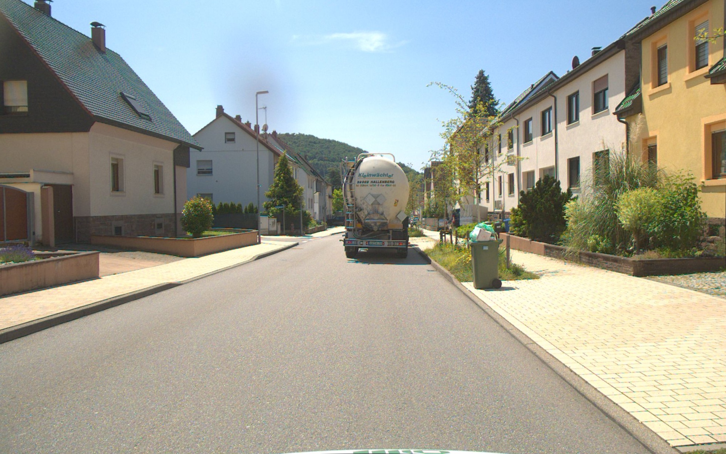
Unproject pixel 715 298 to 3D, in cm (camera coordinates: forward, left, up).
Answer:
(1033, -586, -121)

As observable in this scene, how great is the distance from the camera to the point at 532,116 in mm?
34455

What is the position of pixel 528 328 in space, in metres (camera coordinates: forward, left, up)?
(8.60, -2.24, -1.42)

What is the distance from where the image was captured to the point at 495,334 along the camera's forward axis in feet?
27.8

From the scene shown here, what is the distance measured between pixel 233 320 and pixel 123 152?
715 inches

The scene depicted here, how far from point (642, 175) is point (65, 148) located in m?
19.7

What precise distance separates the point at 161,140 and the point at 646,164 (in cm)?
2067

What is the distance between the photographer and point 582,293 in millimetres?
11859

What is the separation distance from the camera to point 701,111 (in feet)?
54.7

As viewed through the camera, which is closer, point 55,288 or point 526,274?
point 55,288

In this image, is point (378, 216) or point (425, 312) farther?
point (378, 216)

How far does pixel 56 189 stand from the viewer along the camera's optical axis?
2119cm

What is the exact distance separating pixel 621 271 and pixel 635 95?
27.6 ft

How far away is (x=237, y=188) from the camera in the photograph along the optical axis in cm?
5692

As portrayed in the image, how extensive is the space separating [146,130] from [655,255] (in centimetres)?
2056

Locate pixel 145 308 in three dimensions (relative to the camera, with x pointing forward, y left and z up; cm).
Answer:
(1053, 386, -141)

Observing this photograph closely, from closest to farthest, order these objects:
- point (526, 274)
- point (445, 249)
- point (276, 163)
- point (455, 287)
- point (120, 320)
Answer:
point (120, 320), point (455, 287), point (526, 274), point (445, 249), point (276, 163)

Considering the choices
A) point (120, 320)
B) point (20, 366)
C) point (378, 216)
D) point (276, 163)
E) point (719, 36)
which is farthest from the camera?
point (276, 163)

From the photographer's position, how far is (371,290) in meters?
13.4

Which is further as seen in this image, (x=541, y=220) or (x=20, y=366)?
(x=541, y=220)

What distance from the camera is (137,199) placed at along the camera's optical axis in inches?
1039

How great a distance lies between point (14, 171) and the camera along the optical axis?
22.5 metres

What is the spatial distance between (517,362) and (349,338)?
229cm
